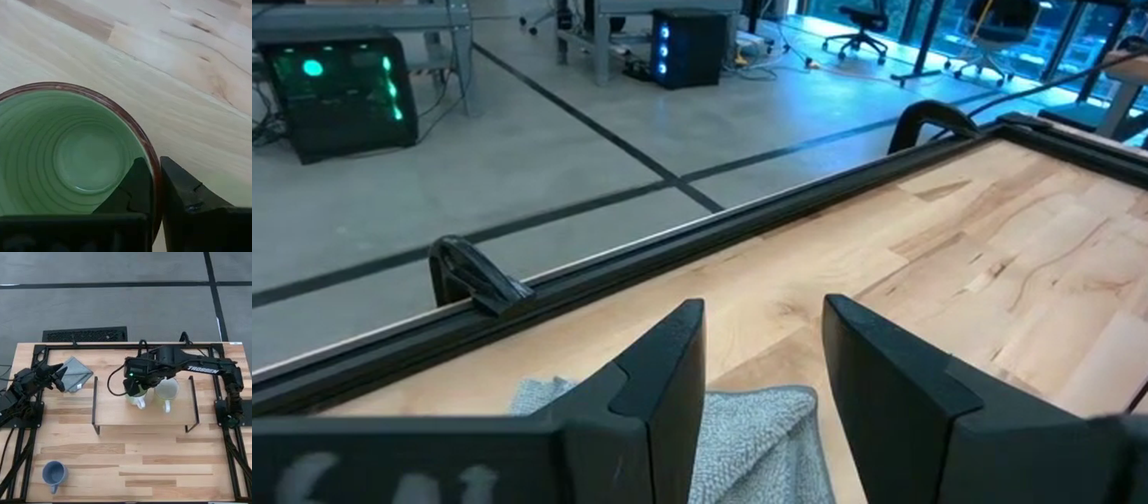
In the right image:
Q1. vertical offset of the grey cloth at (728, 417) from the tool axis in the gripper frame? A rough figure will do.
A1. down by 11 centimetres

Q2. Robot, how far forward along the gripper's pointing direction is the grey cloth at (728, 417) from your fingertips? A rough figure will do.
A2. about 10 centimetres

